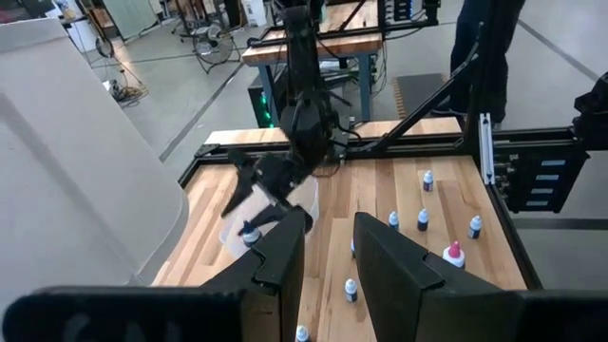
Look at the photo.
**Where should a robot be, left or right of the bottle at (452, 252), to pull it away from the side edge of the picture it's nearest?
[1] left
[2] right**
[1]

**Starting at the white cap at (351, 285) in the picture, which direction, right or left, leads horizontally to the bottle at (452, 252)?
[1] right
[2] left**
[1]

